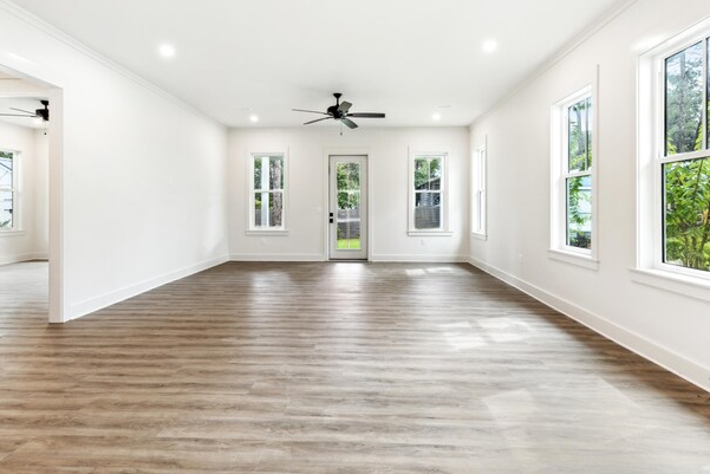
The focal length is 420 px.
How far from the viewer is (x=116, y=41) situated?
14.1 feet

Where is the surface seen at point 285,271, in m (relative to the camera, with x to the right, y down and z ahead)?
(-1.25, 0.61, 7.51)

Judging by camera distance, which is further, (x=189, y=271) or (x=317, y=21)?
(x=189, y=271)

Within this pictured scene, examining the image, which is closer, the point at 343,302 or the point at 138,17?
the point at 138,17

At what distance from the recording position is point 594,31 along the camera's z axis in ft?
12.4

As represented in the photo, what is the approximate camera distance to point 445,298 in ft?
16.7

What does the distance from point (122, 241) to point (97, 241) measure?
0.47 m

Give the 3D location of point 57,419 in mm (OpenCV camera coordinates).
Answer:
(-1482, 906, 2097)

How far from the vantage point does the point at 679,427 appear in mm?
1996

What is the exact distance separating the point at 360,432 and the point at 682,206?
8.72 ft

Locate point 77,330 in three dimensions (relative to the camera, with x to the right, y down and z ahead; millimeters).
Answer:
(-2488, 836, 3771)

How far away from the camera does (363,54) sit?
4.69 m

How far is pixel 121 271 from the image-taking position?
5.07m

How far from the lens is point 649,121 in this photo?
3119 millimetres

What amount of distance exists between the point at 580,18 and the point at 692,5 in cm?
120

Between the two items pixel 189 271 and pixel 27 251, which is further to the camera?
pixel 27 251

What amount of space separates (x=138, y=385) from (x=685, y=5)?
13.7 feet

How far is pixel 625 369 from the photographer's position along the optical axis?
2.76 metres

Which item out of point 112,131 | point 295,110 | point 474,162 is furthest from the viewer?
point 474,162

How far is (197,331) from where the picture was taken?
3.72 m

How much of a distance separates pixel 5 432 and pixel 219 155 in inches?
275

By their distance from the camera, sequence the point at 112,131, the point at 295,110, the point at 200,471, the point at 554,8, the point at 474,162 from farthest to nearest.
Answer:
the point at 474,162
the point at 295,110
the point at 112,131
the point at 554,8
the point at 200,471

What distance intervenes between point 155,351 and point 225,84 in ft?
13.1
